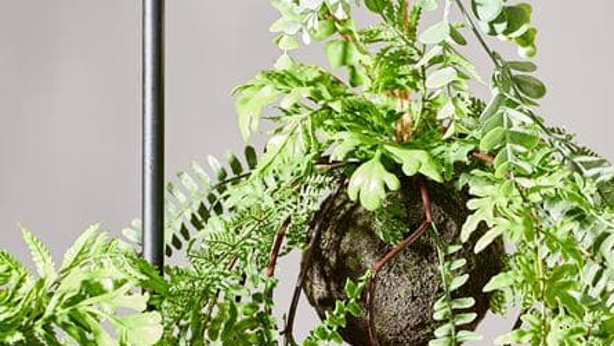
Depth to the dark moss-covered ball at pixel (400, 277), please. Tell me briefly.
It's roughly 1.30 metres from the lens.

